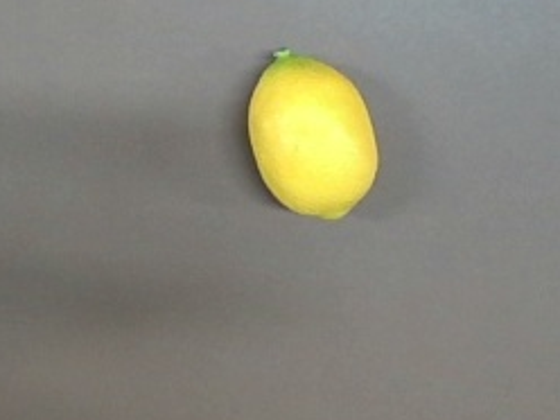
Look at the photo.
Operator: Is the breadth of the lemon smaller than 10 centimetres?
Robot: Yep
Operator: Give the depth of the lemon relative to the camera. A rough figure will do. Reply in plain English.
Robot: Approximately 43 centimetres.
